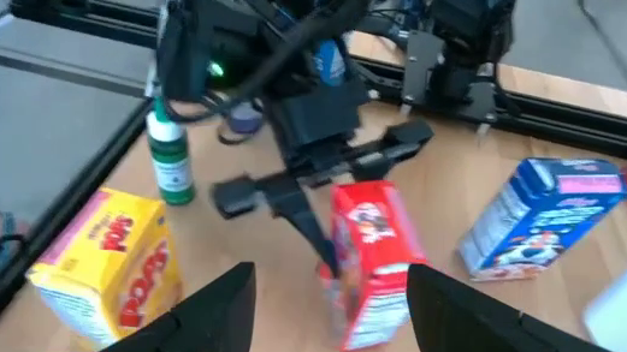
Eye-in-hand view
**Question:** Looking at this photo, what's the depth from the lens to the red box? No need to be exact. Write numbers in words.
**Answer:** twenty-three centimetres

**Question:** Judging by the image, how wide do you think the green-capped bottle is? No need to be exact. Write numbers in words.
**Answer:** three centimetres

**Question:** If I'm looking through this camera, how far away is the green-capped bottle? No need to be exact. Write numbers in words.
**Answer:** thirty-three centimetres

